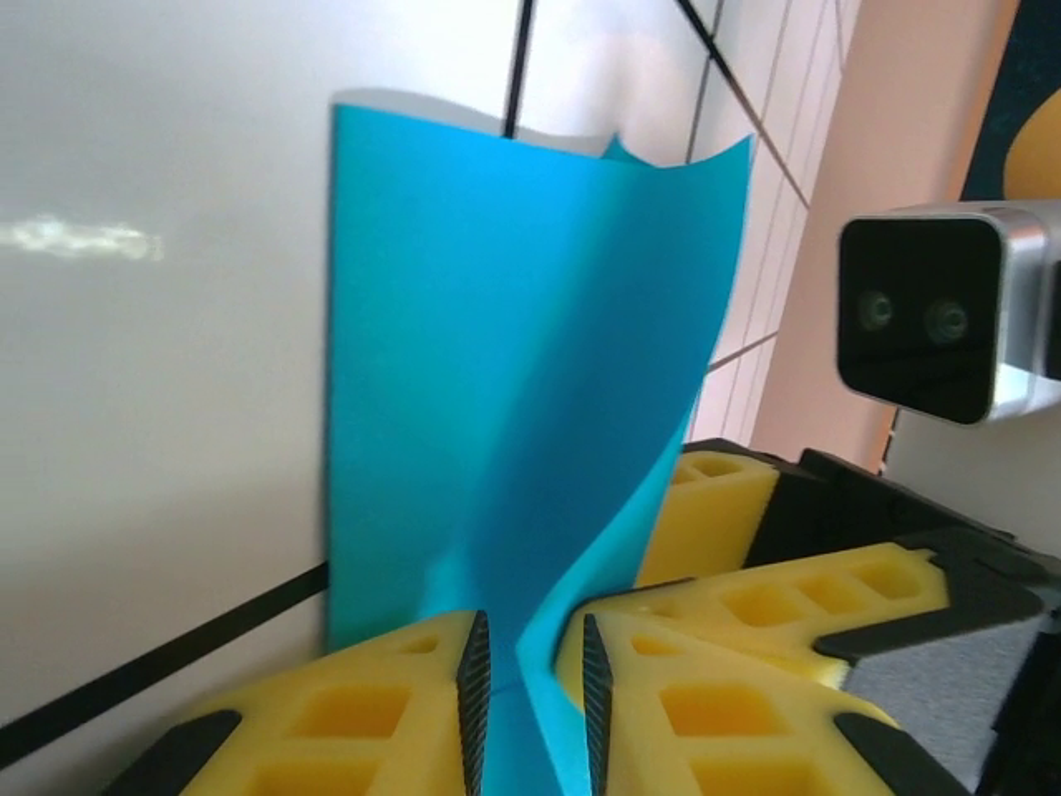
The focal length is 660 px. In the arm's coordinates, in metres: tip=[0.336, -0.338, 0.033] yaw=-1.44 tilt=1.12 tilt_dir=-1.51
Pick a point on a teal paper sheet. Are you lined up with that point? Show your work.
Teal paper sheet: pixel (532, 294)
Going straight down, the gripper lands at: (454, 607)
Gap right in the image ≈ 0.028 m
Gap up in the image ≈ 0.041 m
Image right, in the arm's axes = (cos(yaw), sin(yaw)) = (cos(-1.44), sin(-1.44)) = (0.130, -0.991)
Image up, in the arm's axes = (-sin(yaw), cos(yaw)) = (0.991, 0.130)
Move = gap right × image right + gap up × image up = 0.028 × (0.130, -0.991) + 0.041 × (0.991, 0.130) = (0.044, -0.022) m
New position = tip + move = (0.336, -0.338) + (0.044, -0.022) = (0.380, -0.360) m
Distance to move = √(0.044² + (-0.022)²) = 0.049 m
Lined up (within 0.02 m)? 0.049 ≥ 0.02, so no
